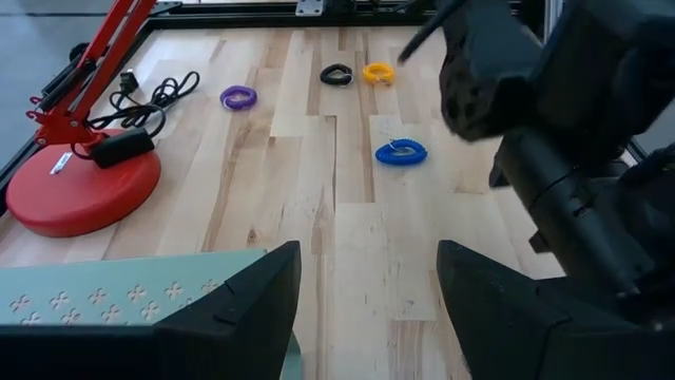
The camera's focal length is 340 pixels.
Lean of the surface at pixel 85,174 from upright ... 88°
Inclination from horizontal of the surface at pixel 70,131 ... 88°
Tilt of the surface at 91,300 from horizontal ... 11°
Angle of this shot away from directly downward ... 41°
